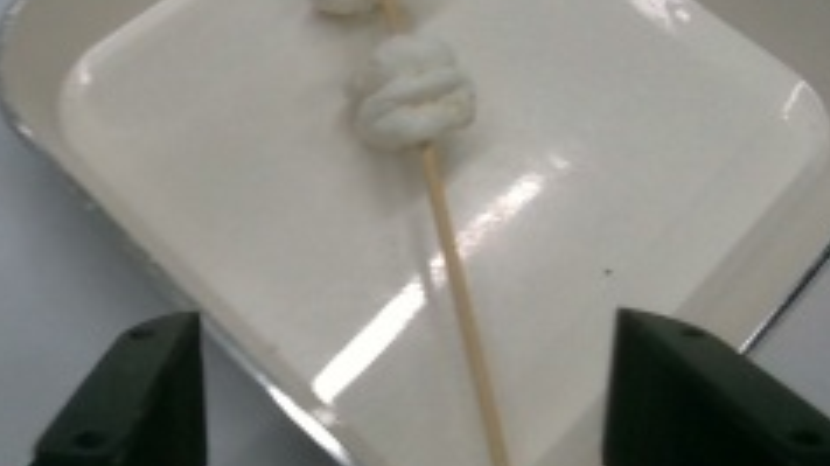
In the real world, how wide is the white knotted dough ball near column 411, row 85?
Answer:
2.4 cm
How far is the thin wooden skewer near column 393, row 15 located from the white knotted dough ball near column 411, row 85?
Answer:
2.7 cm
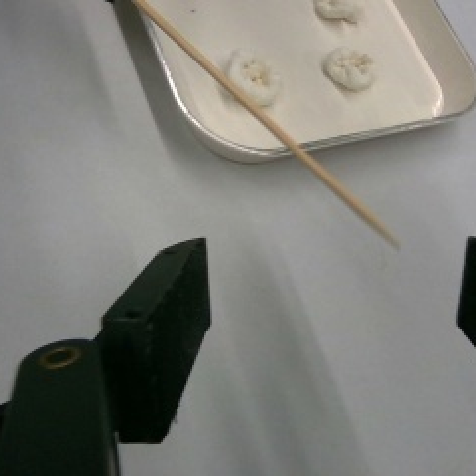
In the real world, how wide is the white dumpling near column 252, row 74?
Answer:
2.2 cm
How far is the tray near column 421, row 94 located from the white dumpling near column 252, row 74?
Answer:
9.1 cm
